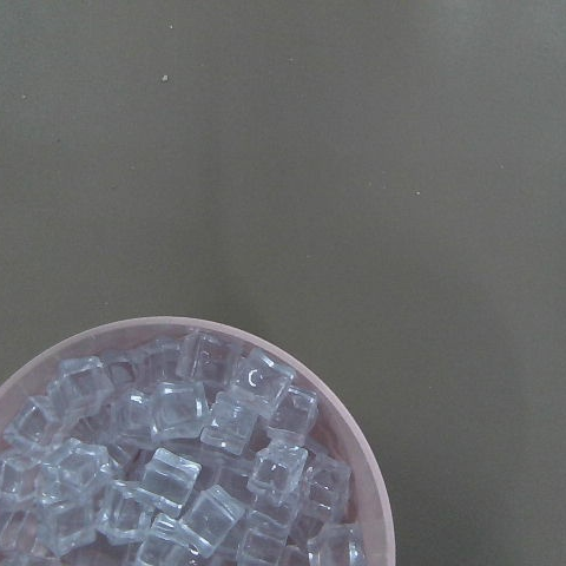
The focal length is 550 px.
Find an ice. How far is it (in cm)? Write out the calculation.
Pixel: (336, 547)
Edge pixels: (308, 544), (362, 544)
Apparent size = 362 - 308 = 54 px
Real size ≈ 2.6 cm
Depth = focal length * real size / apparent size = 550 * 2.6 / 54 = 26.5 cm
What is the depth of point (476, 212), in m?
0.339
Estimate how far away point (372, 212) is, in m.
0.341
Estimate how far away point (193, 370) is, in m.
0.265
